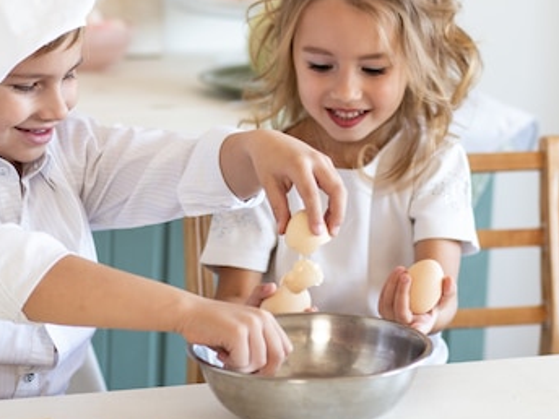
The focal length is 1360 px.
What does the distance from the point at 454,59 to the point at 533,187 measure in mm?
1202

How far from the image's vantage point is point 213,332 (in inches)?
41.9

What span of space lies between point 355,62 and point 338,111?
0.06 meters

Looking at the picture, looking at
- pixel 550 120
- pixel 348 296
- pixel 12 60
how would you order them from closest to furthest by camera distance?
pixel 12 60
pixel 348 296
pixel 550 120

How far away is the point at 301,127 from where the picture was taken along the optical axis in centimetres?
174

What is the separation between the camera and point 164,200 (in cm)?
149

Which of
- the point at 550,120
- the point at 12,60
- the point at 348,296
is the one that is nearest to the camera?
the point at 12,60

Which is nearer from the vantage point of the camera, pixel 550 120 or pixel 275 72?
pixel 275 72

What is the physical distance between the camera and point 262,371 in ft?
4.11

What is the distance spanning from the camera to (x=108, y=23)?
7.94 ft

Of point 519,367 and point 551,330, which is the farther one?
point 551,330

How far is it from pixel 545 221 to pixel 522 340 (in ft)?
4.13

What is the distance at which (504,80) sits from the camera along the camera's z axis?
2831 mm

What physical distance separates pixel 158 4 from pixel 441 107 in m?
0.99

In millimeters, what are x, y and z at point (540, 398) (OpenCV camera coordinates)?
(235, 171, 1244)

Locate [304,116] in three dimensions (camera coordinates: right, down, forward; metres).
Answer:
(0.03, -0.12, 1.76)

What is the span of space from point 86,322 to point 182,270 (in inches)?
40.2

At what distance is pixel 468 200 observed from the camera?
1690 millimetres

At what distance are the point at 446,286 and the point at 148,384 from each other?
2.82 feet

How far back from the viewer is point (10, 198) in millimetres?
1406

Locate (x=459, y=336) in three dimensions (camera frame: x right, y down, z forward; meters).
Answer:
(0.30, 0.21, 2.32)

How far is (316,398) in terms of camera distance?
108cm

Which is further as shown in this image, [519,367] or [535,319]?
[535,319]
